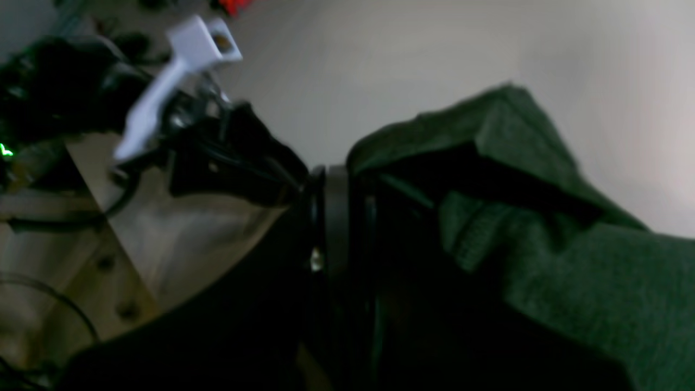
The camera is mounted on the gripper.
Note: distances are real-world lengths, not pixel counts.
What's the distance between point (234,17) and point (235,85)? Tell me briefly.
About 12cm, straight-line.
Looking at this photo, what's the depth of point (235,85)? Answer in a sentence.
Point (235,85) sits about 34cm away.
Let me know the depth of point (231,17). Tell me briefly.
Maybe 39cm.
